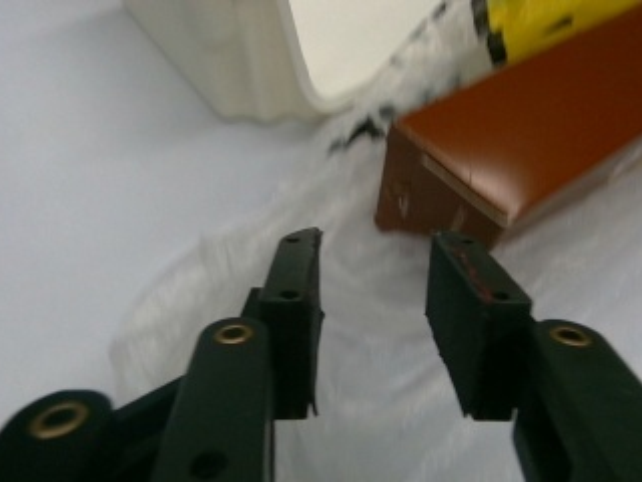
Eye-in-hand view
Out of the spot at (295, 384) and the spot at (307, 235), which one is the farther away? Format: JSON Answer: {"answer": "spot at (307, 235)"}
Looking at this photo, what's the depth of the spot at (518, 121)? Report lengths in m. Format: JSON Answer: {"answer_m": 0.137}
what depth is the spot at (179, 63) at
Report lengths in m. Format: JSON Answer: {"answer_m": 0.229}
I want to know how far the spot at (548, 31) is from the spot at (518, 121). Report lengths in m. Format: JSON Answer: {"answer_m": 0.075}
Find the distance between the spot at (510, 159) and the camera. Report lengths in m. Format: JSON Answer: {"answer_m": 0.127}
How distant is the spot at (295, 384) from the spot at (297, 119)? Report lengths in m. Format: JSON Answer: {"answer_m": 0.163}
